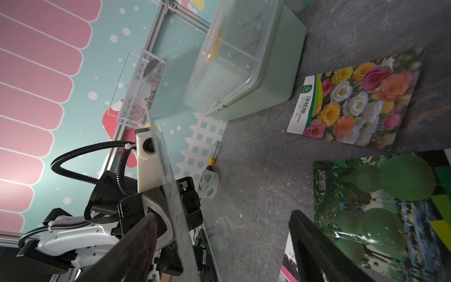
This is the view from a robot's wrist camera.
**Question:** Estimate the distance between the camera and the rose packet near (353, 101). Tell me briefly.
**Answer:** That's 0.237 m.

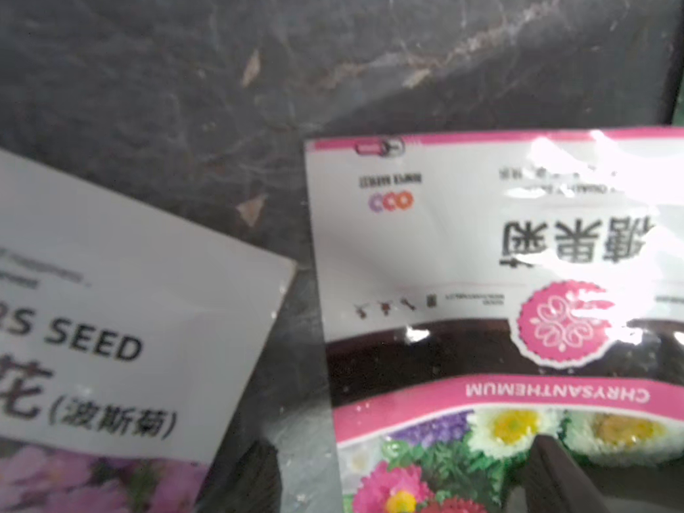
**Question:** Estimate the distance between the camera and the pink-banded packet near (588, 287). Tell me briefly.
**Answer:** That's 0.094 m.

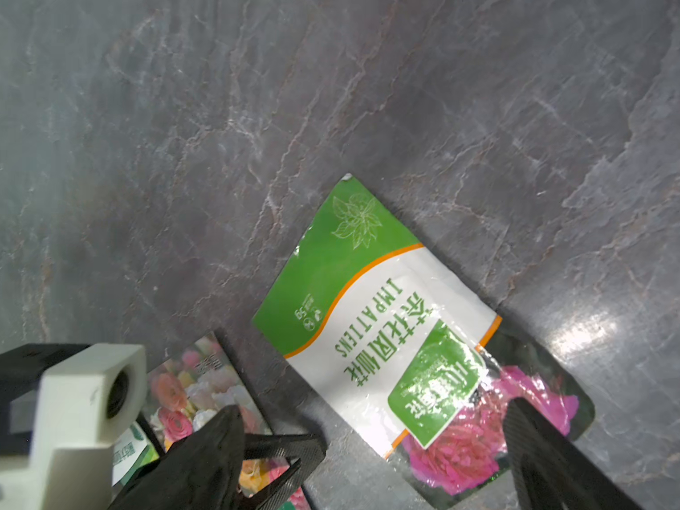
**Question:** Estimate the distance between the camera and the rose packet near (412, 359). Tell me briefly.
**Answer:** That's 0.148 m.

